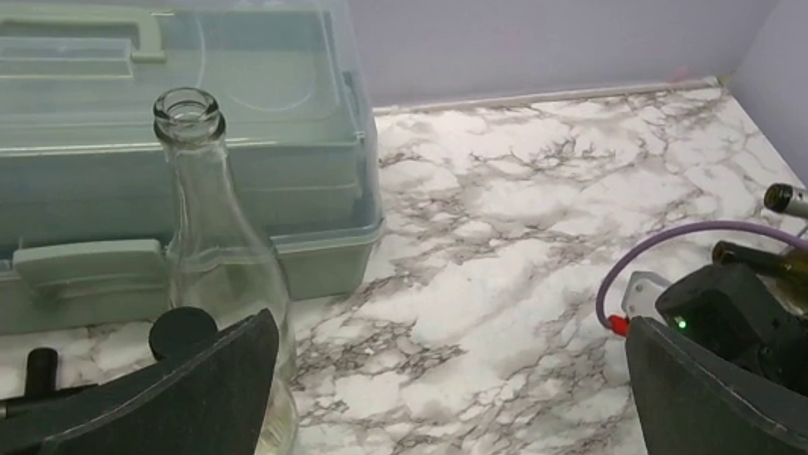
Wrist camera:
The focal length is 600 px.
Tell me how far the end effector's fingertips are from the grey-green toolbox at pixel (84, 53). Reply in plain English.
The distance separating the grey-green toolbox at pixel (84, 53) from the fingertips is 15.6 inches.
